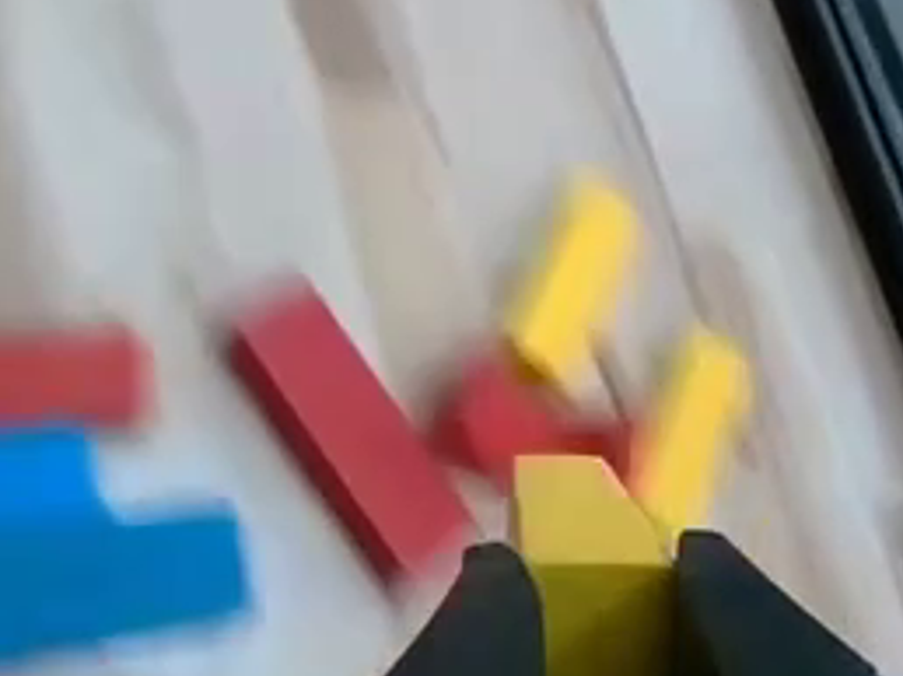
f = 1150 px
**The red block near (337,418) won't move. To reach it, does the yellow block near (568,295) go up or down in the image?**
down

**Does the yellow block near (568,295) span less than 1 centimetre in width? (Y/N)**
N

**Measured against the yellow block near (568,295), does the red block near (337,418) sit left or right in the frame?**
left

**Is the red block near (337,418) thinner than 7.1 centimetres across? (Y/N)**
Y

